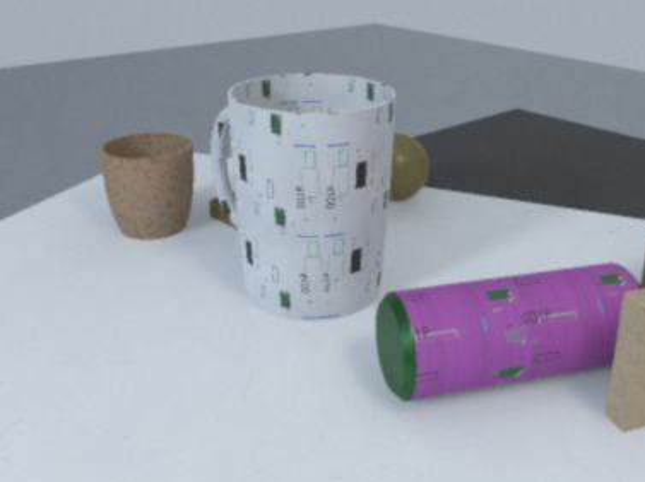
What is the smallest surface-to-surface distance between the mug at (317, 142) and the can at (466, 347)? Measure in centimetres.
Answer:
about 4.8 cm
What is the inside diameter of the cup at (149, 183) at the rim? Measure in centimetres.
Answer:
about 5.8 cm
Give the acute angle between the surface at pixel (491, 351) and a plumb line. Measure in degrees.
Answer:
about 14 deg
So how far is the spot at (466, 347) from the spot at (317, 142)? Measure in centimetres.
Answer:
about 13.0 cm
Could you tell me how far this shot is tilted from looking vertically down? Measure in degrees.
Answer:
about 65 deg
